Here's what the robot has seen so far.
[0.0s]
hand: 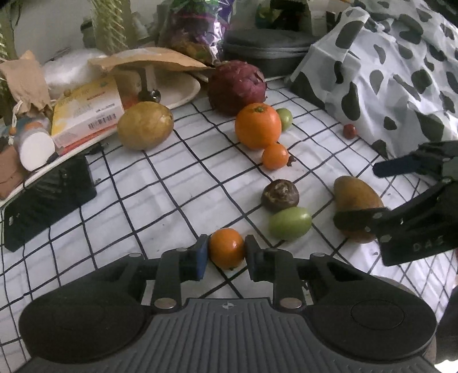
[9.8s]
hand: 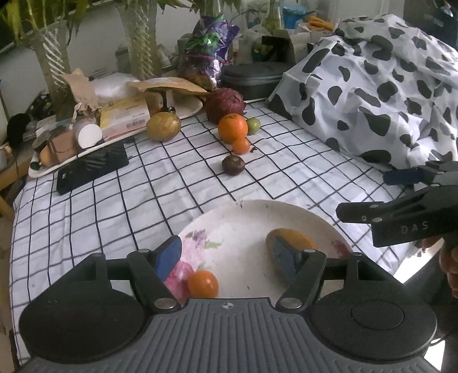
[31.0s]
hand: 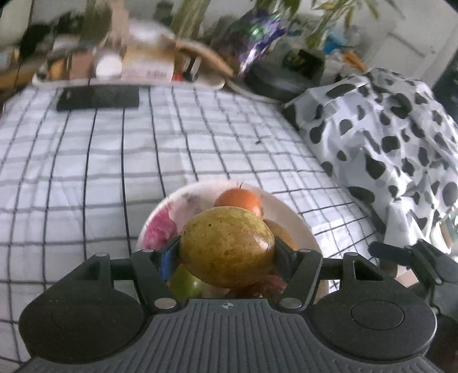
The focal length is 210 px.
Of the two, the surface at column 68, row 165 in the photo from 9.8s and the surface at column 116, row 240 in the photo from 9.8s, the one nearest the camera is the surface at column 116, row 240 in the photo from 9.8s.
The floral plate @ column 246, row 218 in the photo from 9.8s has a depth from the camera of 23.8 cm.
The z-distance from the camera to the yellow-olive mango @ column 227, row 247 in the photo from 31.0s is 11.1 cm.
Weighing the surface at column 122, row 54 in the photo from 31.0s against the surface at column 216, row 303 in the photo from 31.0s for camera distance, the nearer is the surface at column 216, row 303 in the photo from 31.0s.
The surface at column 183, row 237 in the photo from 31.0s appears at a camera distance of 12.3 cm.
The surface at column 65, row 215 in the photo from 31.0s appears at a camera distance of 17.0 cm.
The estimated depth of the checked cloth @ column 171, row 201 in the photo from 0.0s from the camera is 19.4 cm.
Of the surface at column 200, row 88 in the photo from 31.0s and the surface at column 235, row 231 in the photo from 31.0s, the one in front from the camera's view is the surface at column 235, row 231 in the photo from 31.0s.
